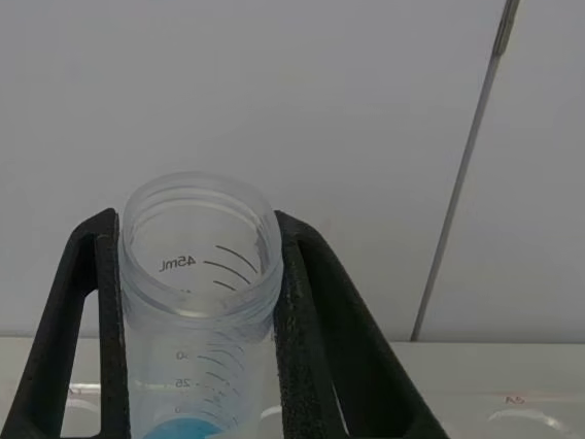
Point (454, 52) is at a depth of 0.284 metres.
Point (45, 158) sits 0.282 metres from the camera.
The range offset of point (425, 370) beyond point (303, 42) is 0.087 metres.
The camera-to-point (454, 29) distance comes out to 0.279 metres.
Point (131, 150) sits 0.286 metres from the camera.
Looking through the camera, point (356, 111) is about 0.292 metres away.
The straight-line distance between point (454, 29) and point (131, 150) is 0.137 metres.
